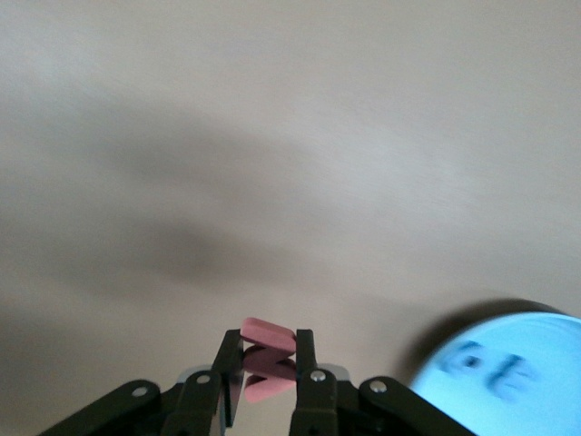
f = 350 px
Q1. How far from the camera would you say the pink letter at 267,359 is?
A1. 15.2 cm

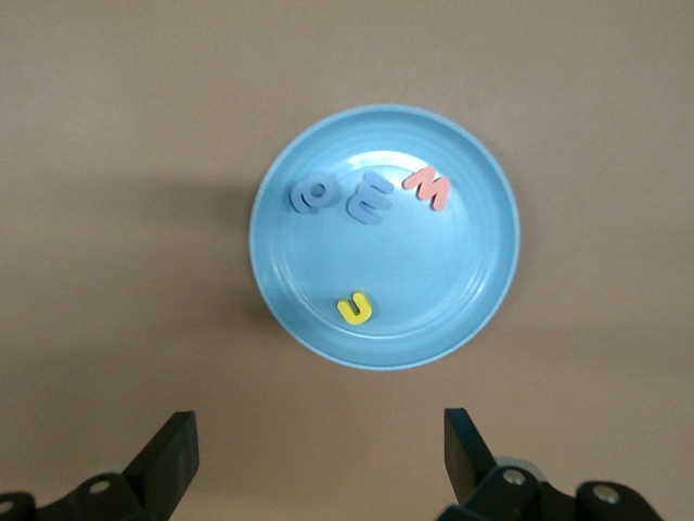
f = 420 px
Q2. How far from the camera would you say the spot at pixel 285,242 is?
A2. 32.6 cm

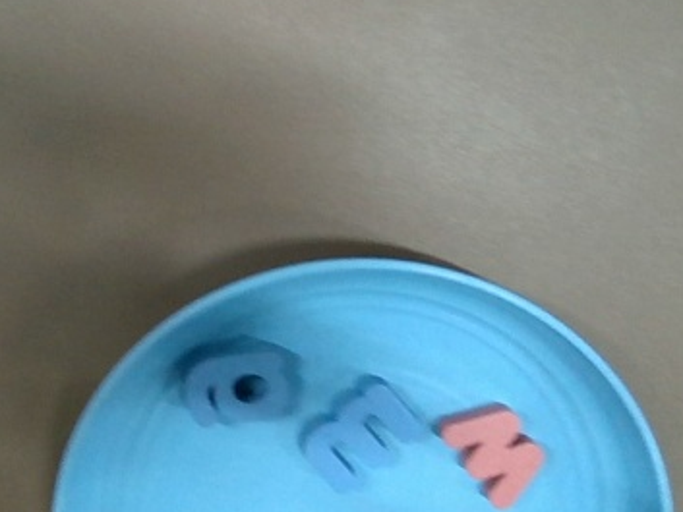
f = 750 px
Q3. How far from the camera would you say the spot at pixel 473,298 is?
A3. 22.8 cm

